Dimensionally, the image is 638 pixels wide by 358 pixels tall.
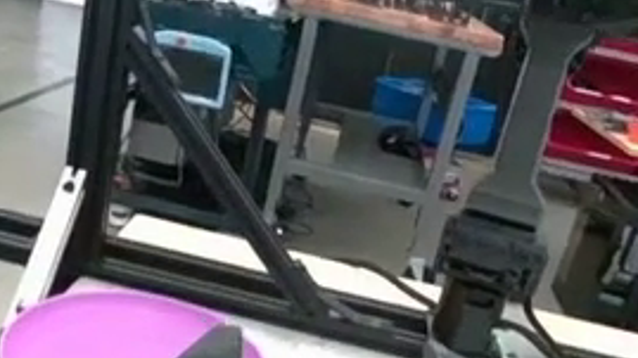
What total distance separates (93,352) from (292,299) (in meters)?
0.188

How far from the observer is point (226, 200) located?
25.60 inches

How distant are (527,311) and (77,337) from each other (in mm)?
389

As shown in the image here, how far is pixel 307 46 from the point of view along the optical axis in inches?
103.81

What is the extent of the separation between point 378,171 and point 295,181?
36.5cm

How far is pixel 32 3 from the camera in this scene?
5318 mm

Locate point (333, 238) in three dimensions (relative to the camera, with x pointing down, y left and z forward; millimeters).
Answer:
(237, -49, 3053)

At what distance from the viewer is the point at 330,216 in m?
3.281

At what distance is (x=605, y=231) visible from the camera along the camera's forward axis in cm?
286.2

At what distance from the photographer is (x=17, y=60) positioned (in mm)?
4619

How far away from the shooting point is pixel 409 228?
11.007ft

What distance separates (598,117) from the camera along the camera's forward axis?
322.3 centimetres

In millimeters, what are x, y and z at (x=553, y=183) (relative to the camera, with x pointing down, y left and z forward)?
(29, -1173, 4004)

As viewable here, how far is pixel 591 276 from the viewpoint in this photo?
2.833m

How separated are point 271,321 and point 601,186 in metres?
2.568

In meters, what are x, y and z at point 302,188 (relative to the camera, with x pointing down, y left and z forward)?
(0.042, 0.078, 3.240)
